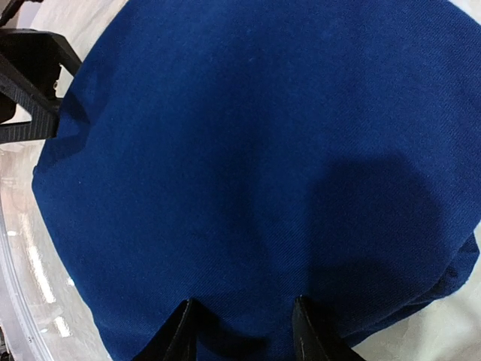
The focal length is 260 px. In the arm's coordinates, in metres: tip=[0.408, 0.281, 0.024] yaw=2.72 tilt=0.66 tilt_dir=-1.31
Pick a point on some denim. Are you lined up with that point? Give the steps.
Denim: pixel (254, 154)
Where the gripper would land if lowered straight down: (244, 311)
Offset right in the picture ≈ 0.005 m
Offset up in the picture ≈ 0.062 m
Picture right, in the arm's axes = (cos(yaw), sin(yaw)) = (cos(2.72), sin(2.72)) = (-0.912, 0.409)
Picture up, in the arm's axes = (-sin(yaw), cos(yaw)) = (-0.409, -0.912)
Move = offset right * picture right + offset up * picture up = 0.005 * (-0.912, 0.409) + 0.062 * (-0.409, -0.912) = (-0.030, -0.054) m
Target = tip + move = (0.408, 0.281) + (-0.030, -0.054) = (0.378, 0.227) m
Distance to move = sqrt((-0.030)^2 + (-0.054)^2) = 0.062 m
Lined up (within 0.02 m)? 0.062 >= 0.02, so no
